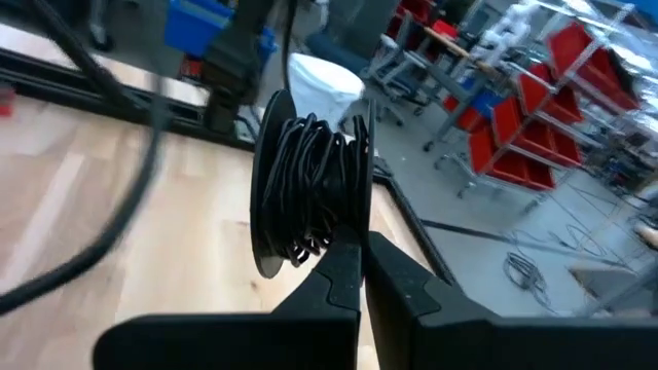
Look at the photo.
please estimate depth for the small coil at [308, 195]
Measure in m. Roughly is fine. 0.1
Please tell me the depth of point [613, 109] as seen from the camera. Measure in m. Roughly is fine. 2.8
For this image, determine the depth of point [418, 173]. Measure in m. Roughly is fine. 3.0
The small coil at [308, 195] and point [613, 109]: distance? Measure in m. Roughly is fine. 3.7
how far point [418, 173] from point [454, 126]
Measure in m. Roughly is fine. 0.9
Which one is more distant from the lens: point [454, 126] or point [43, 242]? point [454, 126]
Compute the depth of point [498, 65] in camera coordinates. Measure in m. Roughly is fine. 3.1
